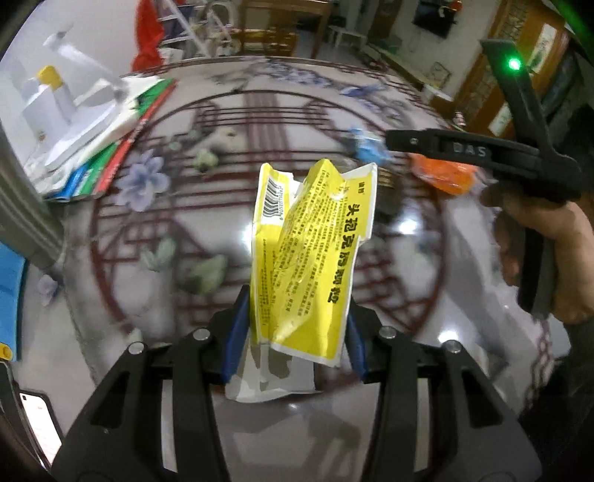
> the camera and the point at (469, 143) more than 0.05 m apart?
yes
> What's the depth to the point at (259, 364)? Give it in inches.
Maybe 5.0 in.
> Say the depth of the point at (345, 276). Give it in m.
I'd estimate 0.099 m.
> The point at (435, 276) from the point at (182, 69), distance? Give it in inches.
Best guess: 24.0 in.
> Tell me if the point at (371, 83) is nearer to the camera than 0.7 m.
yes
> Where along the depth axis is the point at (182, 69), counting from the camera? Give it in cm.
It's about 37.7 cm away.
